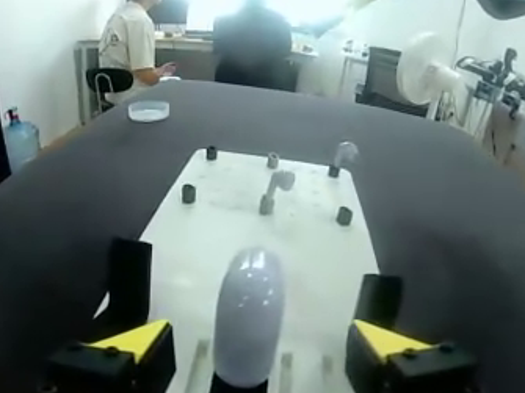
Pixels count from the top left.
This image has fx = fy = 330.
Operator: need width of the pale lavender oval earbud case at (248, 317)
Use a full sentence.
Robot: The pale lavender oval earbud case at (248, 317) has a width of 0.022 m.
